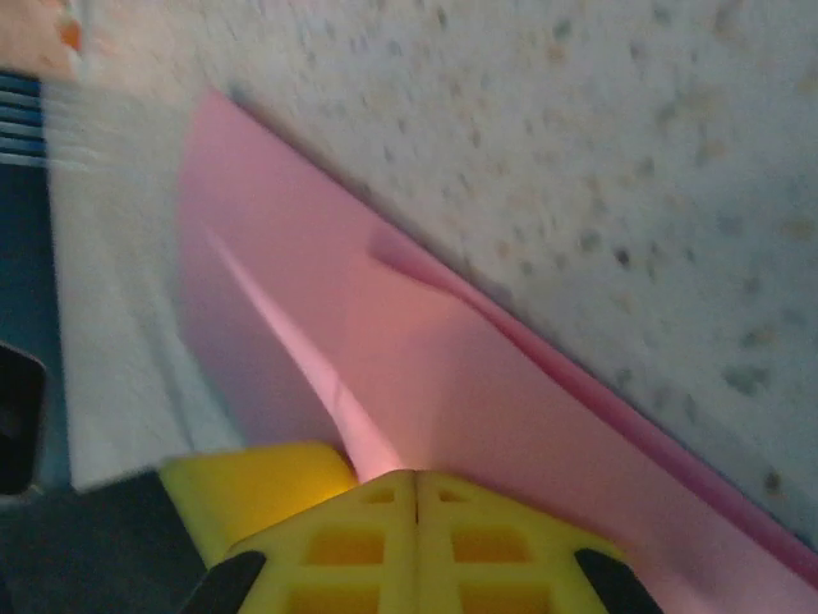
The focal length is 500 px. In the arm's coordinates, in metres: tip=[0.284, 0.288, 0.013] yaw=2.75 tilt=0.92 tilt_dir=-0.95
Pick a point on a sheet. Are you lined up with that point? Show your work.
Sheet: pixel (486, 384)
Spot straight below the gripper: (441, 489)
Error right in the picture ≈ 0.013 m
Error up in the picture ≈ 0.021 m
Picture right, in the arm's axes = (cos(yaw), sin(yaw)) = (cos(2.75), sin(2.75)) = (-0.924, 0.382)
Picture up, in the arm's axes = (-sin(yaw), cos(yaw)) = (-0.382, -0.924)
Move = error right × picture right + error up × picture up = 0.013 × (-0.924, 0.382) + 0.021 × (-0.382, -0.924) = (-0.020, -0.014) m
New position = tip + move = (0.284, 0.288) + (-0.020, -0.014) = (0.264, 0.274) m
Length of the move = √((-0.020)² + (-0.014)²) = 0.024 m
Lined up (within 0.02 m)? 0.024 ≥ 0.02, so no
